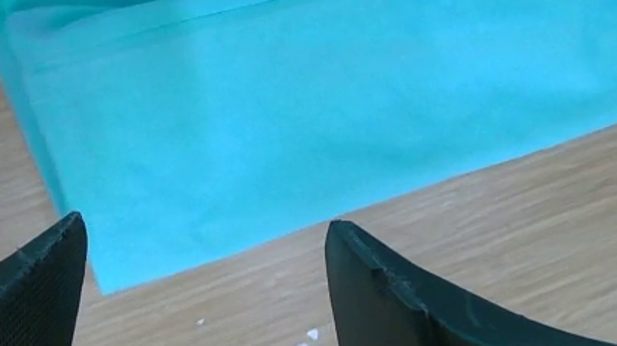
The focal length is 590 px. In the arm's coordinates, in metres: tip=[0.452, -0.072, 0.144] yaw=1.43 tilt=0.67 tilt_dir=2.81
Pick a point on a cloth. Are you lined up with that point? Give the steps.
Cloth: at (263, 15)
Going straight down, the gripper lands at: (172, 137)
Error right in the picture ≈ 0.042 m
Error up in the picture ≈ 0.055 m
Picture right, in the arm's axes = (cos(yaw), sin(yaw)) = (cos(1.43), sin(1.43)) = (0.140, 0.990)
Picture up, in the arm's axes = (-sin(yaw), cos(yaw)) = (-0.990, 0.140)
Move = error right * picture right + error up * picture up = 0.042 * (0.140, 0.990) + 0.055 * (-0.990, 0.140) = (-0.049, 0.049) m
New position = tip + move = (0.452, -0.072) + (-0.049, 0.049) = (0.403, -0.023) m
Length of the move = sqrt((-0.049)^2 + 0.049^2) = 0.069 m
Lined up (within 0.02 m)? 0.069 >= 0.02, so no
